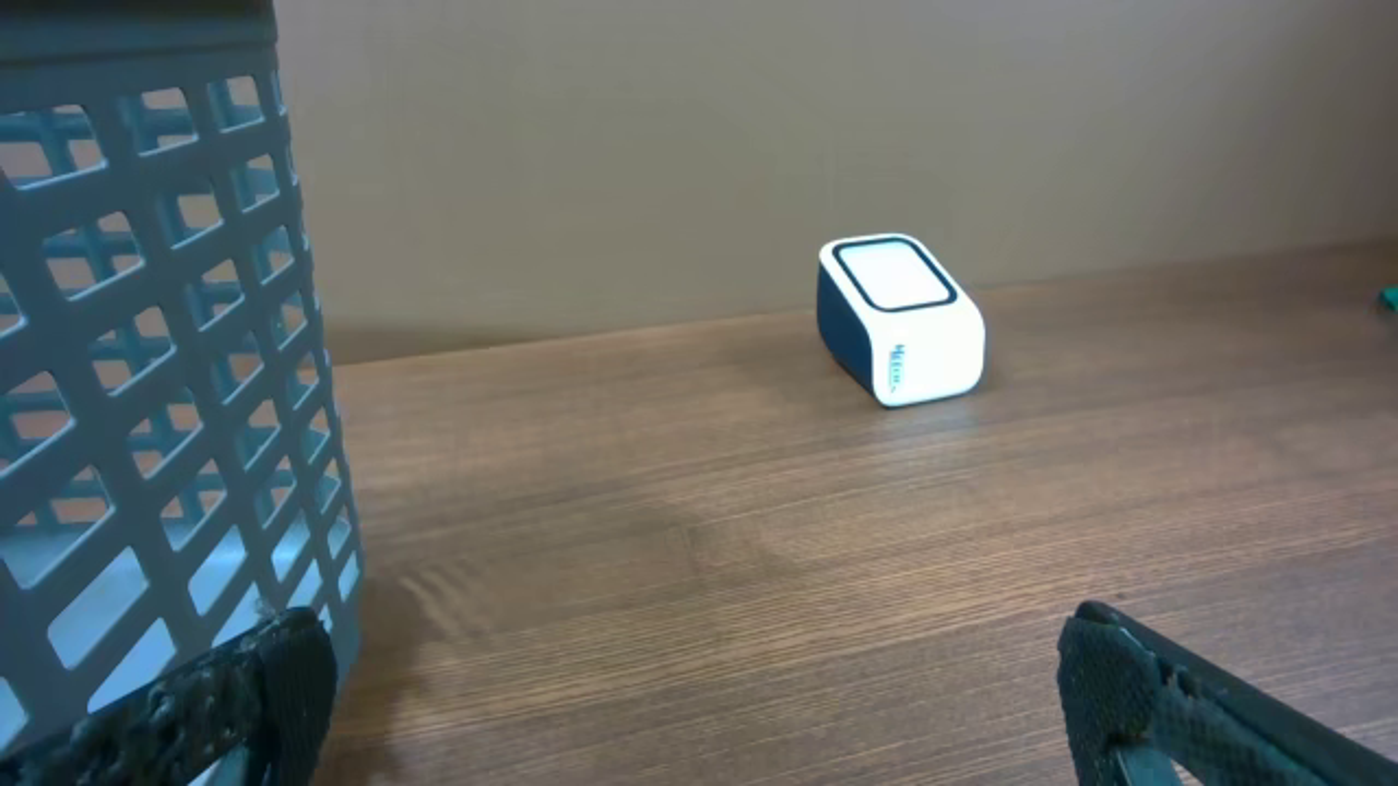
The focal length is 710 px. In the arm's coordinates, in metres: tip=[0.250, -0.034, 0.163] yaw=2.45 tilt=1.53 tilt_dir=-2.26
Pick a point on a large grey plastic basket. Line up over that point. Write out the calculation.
Large grey plastic basket: at (167, 579)
Going straight down, the gripper lands: below the image
Error right in the image: about -0.133 m
Error up in the image: about 0.062 m
Image right, in the arm's axes = (cos(yaw), sin(yaw)) = (cos(2.45), sin(2.45)) = (-0.770, 0.638)
Image up, in the arm's axes = (-sin(yaw), cos(yaw)) = (-0.638, -0.770)
Move = error right * image right + error up * image up = -0.133 * (-0.770, 0.638) + 0.062 * (-0.638, -0.770) = (0.063, -0.133) m
Target = tip + move = (0.250, -0.034) + (0.063, -0.133) = (0.313, -0.167) m
Distance to move = sqrt(0.063^2 + (-0.133)^2) = 0.147 m
Lined up before the move (within 0.02 m)? 0.147 >= 0.02, so no
